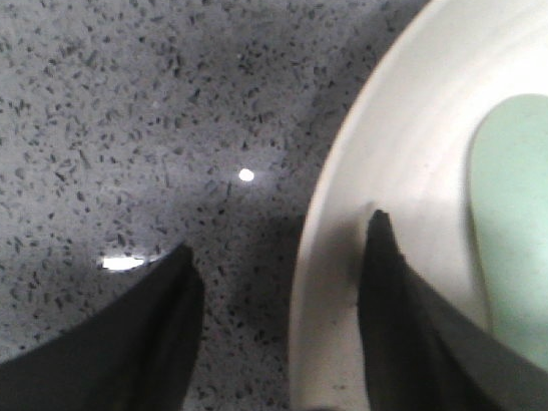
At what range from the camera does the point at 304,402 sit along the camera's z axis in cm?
12.5

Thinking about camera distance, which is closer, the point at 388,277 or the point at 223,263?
the point at 388,277

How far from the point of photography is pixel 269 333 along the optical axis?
0.14 metres

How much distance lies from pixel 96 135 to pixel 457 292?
11.0 cm

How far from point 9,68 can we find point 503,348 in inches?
5.42

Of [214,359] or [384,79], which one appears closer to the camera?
[384,79]

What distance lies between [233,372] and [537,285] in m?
0.09

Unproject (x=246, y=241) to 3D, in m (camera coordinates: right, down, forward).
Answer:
(-0.008, 0.010, 0.140)

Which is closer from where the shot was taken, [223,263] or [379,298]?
[379,298]

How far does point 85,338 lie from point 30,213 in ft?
0.23

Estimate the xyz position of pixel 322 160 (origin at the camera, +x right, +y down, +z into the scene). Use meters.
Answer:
(0.014, -0.013, 0.139)

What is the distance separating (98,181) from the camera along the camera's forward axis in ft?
0.45

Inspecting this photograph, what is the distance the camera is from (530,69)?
132 mm

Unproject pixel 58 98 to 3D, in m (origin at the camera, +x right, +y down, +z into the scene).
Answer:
(-0.060, -0.030, 0.137)

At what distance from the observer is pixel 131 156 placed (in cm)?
13.8

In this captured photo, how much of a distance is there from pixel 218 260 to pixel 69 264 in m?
0.04

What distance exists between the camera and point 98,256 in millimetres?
139

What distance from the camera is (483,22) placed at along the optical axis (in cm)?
12.2

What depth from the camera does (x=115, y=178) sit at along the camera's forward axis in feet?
0.45

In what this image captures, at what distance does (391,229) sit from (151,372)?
6.3 cm

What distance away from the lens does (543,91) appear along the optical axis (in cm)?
13.3
